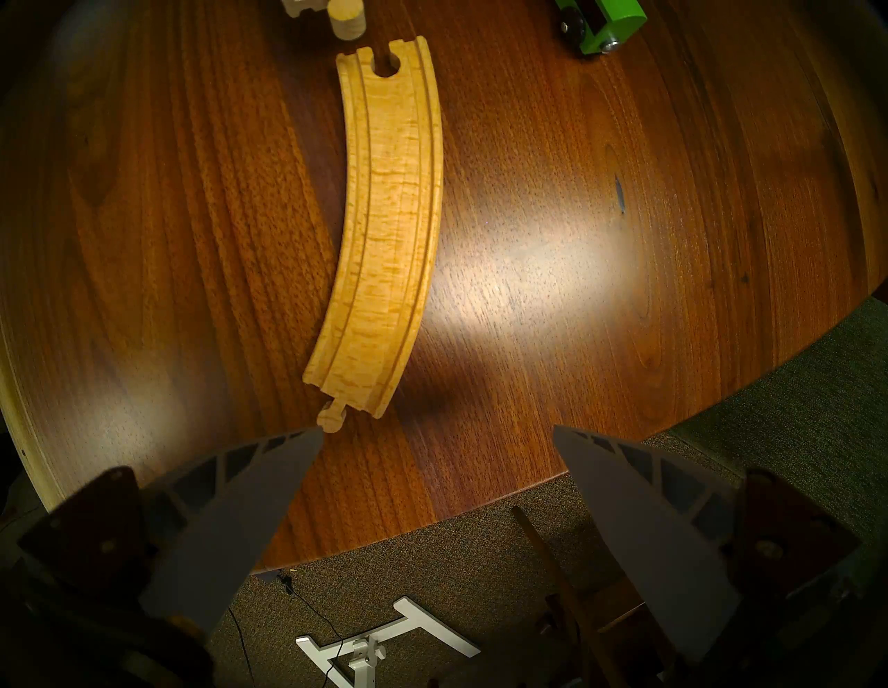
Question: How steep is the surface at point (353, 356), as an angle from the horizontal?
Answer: ~2 degrees.

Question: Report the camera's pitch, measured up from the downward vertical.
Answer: ~13 degrees.

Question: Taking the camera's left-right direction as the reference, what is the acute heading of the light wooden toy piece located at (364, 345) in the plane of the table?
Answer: ~83 degrees.

